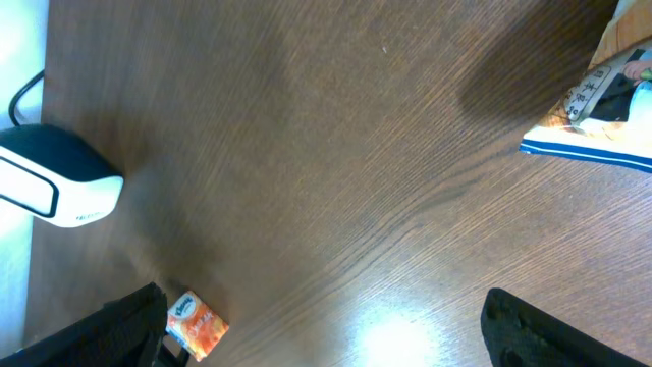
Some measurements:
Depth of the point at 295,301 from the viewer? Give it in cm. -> around 37.9 centimetres
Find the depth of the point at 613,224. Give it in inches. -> around 8.8 inches
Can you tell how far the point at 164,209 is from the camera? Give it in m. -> around 0.404 metres
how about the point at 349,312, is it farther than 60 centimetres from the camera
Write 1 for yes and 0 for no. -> 0
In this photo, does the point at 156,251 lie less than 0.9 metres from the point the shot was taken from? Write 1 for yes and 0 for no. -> 1
